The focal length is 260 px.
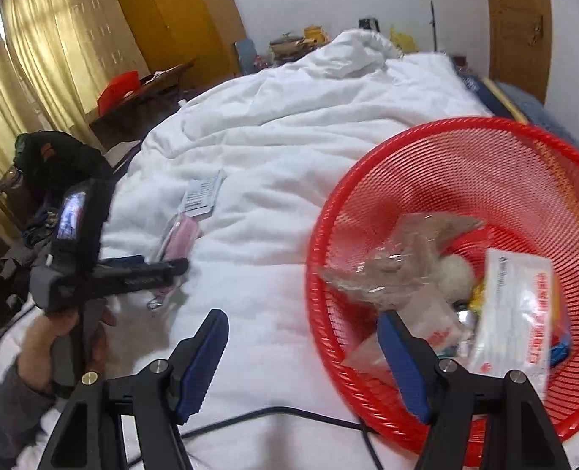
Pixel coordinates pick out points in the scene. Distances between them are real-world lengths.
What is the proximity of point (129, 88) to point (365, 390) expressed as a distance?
6.909 feet

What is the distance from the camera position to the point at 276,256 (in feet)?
0.893

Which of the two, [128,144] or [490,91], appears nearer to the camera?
[490,91]

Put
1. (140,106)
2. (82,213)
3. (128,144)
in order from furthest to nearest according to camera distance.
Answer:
(140,106)
(128,144)
(82,213)

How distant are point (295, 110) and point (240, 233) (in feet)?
1.243

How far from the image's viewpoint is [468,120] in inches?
8.85

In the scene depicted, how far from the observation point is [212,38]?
1588 millimetres

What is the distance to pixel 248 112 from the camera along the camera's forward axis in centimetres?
57.7

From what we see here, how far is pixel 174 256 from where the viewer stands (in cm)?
26.5

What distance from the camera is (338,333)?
18.8 cm

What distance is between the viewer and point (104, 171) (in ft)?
3.611

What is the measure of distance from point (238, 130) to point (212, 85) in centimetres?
189.1

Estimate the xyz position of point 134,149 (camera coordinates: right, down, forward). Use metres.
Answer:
(-0.928, -0.514, 1.292)

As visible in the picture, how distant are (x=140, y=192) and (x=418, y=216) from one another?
0.390m

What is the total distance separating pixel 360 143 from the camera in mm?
340

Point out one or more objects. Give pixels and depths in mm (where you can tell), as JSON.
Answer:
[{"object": "crumpled clear bag", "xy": [398, 264]}, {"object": "black cable", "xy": [273, 409]}, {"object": "white fluffy ball", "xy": [457, 273], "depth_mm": 198}]

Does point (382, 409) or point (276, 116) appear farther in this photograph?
point (276, 116)

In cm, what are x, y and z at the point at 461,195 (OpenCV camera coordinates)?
(21.8, -5.3, 27.7)
